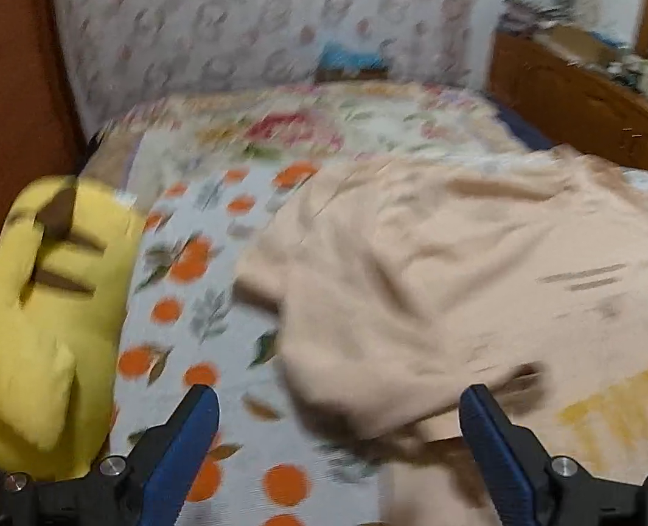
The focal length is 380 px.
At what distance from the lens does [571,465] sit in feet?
0.20

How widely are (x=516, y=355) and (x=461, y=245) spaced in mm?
88

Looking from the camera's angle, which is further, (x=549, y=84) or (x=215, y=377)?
(x=549, y=84)

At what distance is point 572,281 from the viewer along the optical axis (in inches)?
9.25

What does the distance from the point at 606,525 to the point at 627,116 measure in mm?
1693

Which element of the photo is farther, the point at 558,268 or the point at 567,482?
the point at 558,268

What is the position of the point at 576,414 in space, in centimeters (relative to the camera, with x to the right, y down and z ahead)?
(14.3, 8.3, 16.5)

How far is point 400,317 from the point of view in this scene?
0.662 ft

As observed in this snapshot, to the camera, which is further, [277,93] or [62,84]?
[277,93]

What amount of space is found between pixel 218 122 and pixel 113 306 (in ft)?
2.63

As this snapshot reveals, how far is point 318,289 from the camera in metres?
0.21

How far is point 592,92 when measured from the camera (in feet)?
4.02

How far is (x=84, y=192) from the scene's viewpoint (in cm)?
41.3

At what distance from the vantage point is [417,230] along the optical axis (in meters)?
0.26

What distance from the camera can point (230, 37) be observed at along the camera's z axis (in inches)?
63.43

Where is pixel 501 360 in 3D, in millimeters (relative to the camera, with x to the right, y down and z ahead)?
(101, 54, 192)

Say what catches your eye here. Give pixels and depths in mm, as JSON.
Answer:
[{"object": "yellow plush toy", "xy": [25, 326], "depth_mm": 279}]

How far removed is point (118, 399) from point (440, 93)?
1.43 meters
